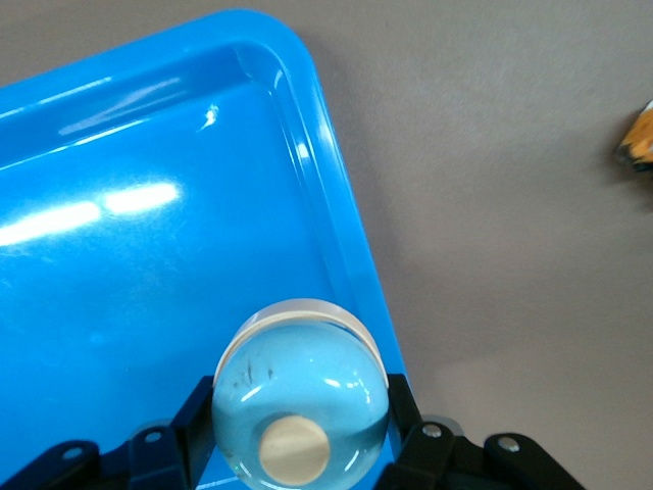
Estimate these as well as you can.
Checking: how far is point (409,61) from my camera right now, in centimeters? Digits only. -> 20.4
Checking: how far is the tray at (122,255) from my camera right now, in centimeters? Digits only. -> 22.2
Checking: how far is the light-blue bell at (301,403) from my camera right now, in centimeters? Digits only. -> 10.9
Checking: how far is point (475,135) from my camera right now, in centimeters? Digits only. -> 20.7
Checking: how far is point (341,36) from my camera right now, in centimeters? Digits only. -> 20.3
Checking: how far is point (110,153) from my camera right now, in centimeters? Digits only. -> 21.4
